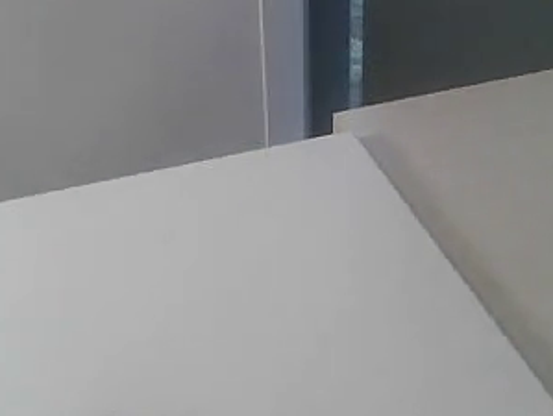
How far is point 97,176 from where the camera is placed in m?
1.001

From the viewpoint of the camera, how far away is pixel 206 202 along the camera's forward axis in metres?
0.745

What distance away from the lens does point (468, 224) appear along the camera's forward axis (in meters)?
0.699

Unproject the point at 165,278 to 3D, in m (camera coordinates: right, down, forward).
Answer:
(-0.081, 0.052, 0.669)

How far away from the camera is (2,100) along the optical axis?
92.2 centimetres

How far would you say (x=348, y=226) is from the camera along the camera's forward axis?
705 mm

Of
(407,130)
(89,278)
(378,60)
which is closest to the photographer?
(89,278)

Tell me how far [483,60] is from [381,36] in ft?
0.372

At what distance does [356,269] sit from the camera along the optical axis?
66.2cm

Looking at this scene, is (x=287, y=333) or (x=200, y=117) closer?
(x=287, y=333)

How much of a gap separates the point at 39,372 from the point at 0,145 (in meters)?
0.419

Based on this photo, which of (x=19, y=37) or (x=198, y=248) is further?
(x=19, y=37)

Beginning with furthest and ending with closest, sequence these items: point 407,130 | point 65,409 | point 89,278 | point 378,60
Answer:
point 378,60 → point 407,130 → point 89,278 → point 65,409

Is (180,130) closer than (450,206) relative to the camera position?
No

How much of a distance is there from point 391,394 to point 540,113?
0.356m

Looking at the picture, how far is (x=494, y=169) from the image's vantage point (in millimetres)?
757

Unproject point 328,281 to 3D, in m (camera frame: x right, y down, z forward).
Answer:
(0.036, 0.052, 0.653)

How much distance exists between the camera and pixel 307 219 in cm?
71.6

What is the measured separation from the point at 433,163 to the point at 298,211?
0.125 metres

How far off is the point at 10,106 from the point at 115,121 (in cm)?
11.4

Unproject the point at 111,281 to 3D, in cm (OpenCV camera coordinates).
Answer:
(-12.2, 5.5, 66.9)

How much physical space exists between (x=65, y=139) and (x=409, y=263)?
456mm

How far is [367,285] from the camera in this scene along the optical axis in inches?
25.43
